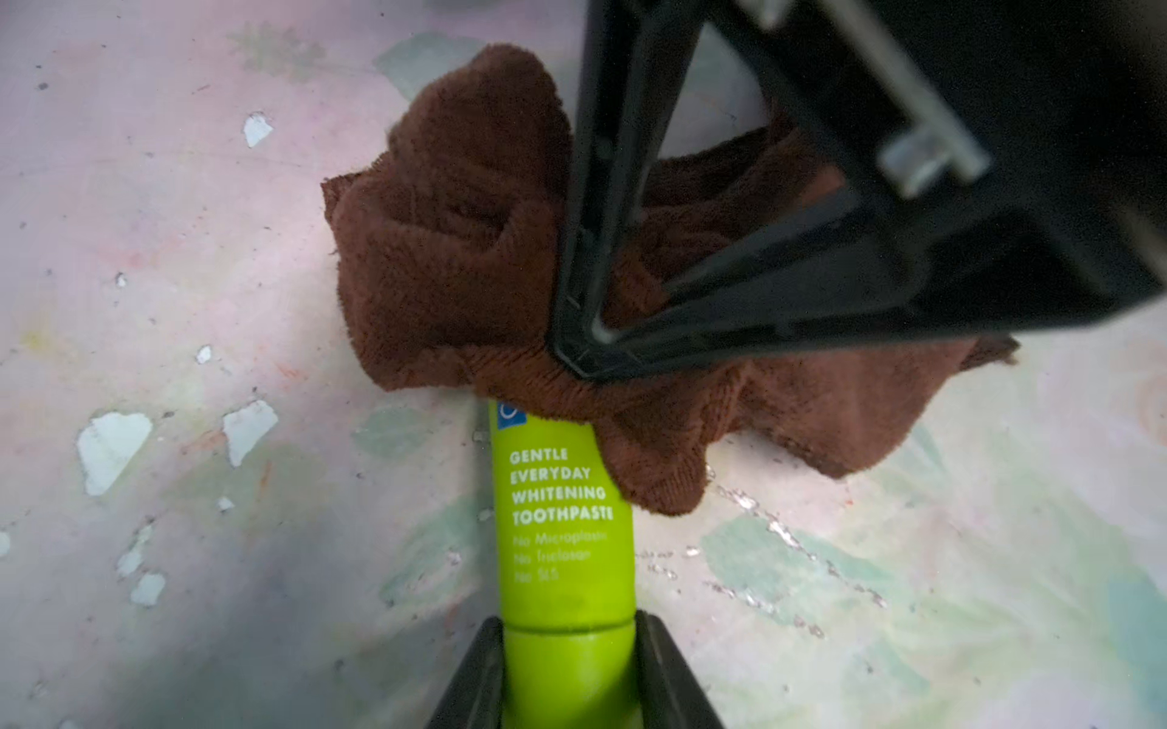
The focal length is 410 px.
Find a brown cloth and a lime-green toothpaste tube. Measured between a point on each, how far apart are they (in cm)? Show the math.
Brown cloth: at (444, 221), depth: about 7.6 cm
Lime-green toothpaste tube: at (561, 509), depth: about 8.4 cm
Difference across the image: about 5.7 cm
Depth difference = 8.4 - 7.6 = 0.8 cm
Total distance = sqrt(difference across the image^2 + depth difference^2) = sqrt(5.7^2 + 0.8^2) = 5.8 cm
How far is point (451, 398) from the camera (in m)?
0.11
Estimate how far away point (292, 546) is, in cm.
10.2
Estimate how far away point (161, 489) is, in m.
0.10
